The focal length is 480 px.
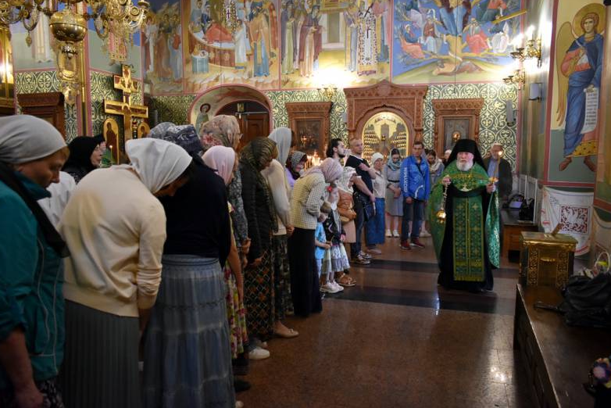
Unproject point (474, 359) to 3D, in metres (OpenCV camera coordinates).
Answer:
(1.37, 1.25, 3.86)

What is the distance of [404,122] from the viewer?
475 inches

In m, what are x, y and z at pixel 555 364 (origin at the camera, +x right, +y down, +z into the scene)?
(1.27, 0.81, 2.42)

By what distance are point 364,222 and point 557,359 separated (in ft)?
16.9

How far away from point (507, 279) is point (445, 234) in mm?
1272

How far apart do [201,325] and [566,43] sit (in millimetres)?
6422

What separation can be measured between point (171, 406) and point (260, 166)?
184 centimetres

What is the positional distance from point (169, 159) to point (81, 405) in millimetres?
1092

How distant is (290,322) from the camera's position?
4670 millimetres

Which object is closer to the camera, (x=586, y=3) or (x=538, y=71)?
(x=586, y=3)

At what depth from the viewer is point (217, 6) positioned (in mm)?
13216

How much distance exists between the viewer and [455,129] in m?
11.7

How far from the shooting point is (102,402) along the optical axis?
198cm

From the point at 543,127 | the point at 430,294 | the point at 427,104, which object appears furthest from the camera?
the point at 427,104

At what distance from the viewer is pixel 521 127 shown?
11213 mm

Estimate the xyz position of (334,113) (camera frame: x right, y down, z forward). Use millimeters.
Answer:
(748, -2369, 12549)

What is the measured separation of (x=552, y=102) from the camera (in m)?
6.75

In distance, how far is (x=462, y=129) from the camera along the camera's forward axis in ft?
38.4

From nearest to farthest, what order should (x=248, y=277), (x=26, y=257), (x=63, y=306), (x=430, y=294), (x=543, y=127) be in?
(x=26, y=257) < (x=63, y=306) < (x=248, y=277) < (x=430, y=294) < (x=543, y=127)

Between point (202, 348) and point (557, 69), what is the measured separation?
644cm

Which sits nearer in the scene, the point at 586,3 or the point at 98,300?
the point at 98,300

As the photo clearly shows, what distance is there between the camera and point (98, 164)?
3.93m

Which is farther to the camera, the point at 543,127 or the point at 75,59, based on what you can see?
the point at 75,59
